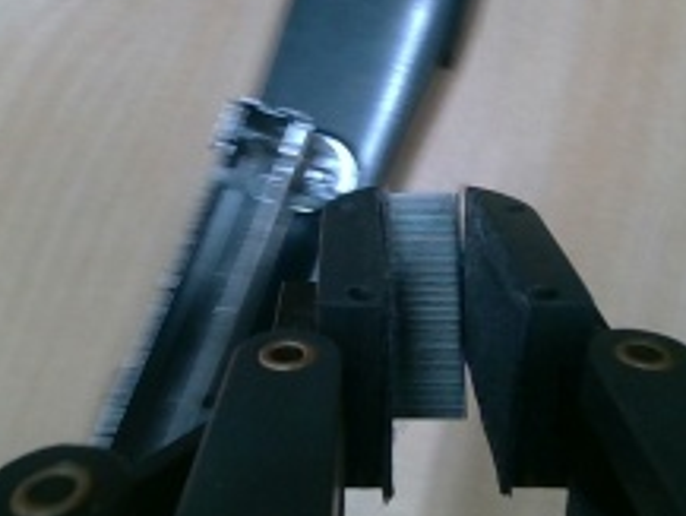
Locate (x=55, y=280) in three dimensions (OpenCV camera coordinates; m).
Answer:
(-0.082, 0.006, 0.198)

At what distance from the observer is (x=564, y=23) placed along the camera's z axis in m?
0.194

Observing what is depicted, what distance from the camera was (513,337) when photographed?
0.262 feet

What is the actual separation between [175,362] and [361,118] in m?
0.079

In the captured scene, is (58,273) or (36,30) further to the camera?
(36,30)

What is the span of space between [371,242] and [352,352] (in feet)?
0.063

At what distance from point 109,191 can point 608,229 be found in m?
0.141

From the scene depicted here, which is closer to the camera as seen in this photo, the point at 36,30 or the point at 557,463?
the point at 557,463

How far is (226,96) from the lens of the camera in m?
0.205

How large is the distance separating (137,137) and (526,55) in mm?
118

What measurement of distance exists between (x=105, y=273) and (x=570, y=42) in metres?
0.148

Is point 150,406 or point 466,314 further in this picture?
point 150,406

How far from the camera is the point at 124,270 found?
195mm

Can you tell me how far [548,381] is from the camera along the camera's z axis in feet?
0.260

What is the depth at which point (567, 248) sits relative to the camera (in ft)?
0.581

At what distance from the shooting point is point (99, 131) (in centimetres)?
20.9

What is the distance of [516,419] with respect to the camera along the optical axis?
0.265ft

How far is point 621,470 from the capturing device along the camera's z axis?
0.064m

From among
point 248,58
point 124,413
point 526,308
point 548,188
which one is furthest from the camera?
point 248,58

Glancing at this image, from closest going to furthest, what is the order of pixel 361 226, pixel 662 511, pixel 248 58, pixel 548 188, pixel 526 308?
pixel 662 511 < pixel 526 308 < pixel 361 226 < pixel 548 188 < pixel 248 58

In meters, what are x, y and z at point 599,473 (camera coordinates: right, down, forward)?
(0.027, 0.023, 0.073)

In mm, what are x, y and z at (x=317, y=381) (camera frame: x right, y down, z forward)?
(-2, 12, 70)

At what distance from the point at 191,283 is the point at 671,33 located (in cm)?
14.9
